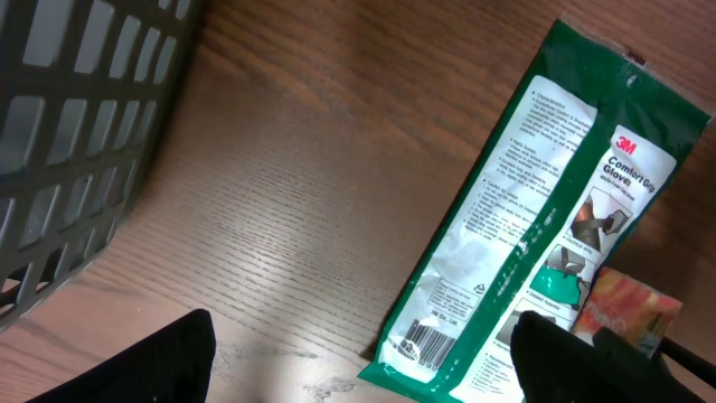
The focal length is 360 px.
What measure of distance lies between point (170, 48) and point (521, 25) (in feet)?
0.731

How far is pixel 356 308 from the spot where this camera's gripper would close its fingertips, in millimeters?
196

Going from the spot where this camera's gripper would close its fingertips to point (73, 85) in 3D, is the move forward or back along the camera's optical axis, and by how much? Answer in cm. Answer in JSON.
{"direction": "forward", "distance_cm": 3.2}

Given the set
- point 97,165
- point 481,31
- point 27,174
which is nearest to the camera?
point 27,174

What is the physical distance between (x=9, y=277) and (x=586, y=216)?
1.060ft

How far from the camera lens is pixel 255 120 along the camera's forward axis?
253mm

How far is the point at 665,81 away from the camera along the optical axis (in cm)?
25.8

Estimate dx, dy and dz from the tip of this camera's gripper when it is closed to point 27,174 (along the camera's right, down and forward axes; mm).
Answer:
(-114, -43, 29)

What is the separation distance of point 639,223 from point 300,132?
26.8 cm

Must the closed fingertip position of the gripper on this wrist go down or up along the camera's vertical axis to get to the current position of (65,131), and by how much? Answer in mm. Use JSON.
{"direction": "up", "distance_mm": 60}

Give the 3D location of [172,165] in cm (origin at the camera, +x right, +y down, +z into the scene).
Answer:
(-13.4, -2.6, 25.7)

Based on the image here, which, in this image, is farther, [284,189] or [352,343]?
[352,343]

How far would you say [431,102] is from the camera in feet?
0.838

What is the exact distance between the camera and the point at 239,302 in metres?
0.281

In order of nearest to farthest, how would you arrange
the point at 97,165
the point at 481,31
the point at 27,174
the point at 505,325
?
1. the point at 27,174
2. the point at 97,165
3. the point at 481,31
4. the point at 505,325

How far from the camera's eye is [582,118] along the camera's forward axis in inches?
9.89

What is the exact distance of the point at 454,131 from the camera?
0.260 metres

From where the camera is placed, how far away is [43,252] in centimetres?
15.5

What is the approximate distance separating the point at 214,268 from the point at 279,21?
182 millimetres

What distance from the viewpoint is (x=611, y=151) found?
0.254 m

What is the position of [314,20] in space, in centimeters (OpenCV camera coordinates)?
(-3.0, -12.1, 24.1)

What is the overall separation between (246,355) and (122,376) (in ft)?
0.820

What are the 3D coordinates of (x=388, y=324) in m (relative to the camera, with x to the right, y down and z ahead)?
(0.022, 0.094, 0.279)

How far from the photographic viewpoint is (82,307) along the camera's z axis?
0.277 metres

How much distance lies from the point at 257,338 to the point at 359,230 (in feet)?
0.394

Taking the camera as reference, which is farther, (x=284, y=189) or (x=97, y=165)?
(x=284, y=189)

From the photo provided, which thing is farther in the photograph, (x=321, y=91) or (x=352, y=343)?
(x=352, y=343)
